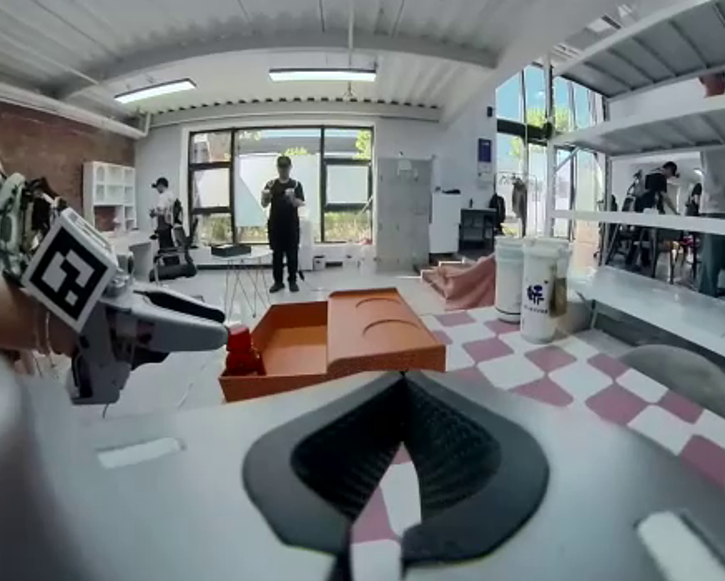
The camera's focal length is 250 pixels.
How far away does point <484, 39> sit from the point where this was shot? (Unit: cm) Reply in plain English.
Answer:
From where the picture was taken, point <484, 39> is about 151.6 cm away.
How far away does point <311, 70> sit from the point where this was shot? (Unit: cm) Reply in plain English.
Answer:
From where the picture was taken, point <311, 70> is about 195.3 cm away.
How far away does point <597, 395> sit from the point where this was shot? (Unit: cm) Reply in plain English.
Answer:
From where the picture was taken, point <597, 395> is about 24.2 cm away.
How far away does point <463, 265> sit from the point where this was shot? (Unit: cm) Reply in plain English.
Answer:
From where the picture was taken, point <463, 265> is about 333.6 cm away.
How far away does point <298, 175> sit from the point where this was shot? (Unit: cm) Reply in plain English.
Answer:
From where the picture was taken, point <298, 175> is about 401.5 cm away.
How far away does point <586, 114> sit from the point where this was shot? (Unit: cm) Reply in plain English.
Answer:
From where the picture was taken, point <586, 114> is about 335.0 cm away.
